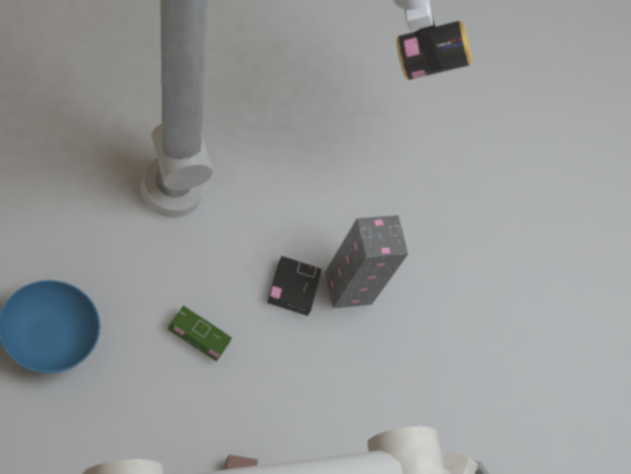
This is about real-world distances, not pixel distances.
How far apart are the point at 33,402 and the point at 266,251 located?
484mm

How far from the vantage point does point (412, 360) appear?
2041mm

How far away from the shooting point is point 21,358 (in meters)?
1.85

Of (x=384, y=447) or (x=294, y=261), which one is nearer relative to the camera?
(x=384, y=447)

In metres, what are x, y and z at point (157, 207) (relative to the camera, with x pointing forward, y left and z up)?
(2.027, 0.275, 0.051)

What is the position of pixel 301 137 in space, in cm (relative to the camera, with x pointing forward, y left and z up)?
(219.3, 2.7, 18.6)

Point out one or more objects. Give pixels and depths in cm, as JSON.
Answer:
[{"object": "box", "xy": [294, 285], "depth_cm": 202.0}]

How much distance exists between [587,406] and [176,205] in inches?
31.91

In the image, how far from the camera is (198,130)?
6.093ft

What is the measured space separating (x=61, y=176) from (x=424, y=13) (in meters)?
0.71

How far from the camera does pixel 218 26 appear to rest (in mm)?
2262

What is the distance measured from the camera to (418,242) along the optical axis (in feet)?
7.06

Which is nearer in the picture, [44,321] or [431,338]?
[44,321]

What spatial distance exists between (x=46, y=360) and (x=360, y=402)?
1.723ft

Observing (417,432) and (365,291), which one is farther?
(365,291)

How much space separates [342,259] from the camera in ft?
6.49

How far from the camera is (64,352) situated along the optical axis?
1.89 metres

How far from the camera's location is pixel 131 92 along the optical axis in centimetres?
214.6
